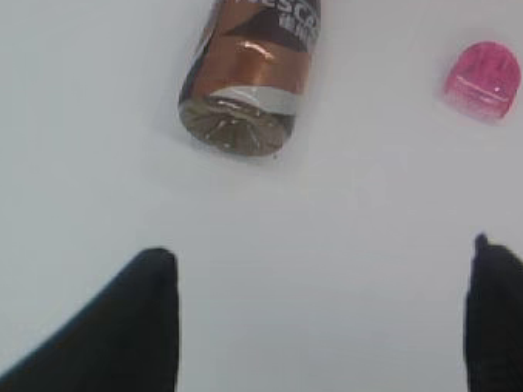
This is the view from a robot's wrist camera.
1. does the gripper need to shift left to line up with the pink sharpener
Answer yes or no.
no
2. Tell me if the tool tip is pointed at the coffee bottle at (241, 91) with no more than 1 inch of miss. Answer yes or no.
no
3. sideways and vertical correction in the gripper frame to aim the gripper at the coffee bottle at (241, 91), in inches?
1.4 inches to the left / 1.9 inches down
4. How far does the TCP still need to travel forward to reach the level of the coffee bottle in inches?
8.9 inches
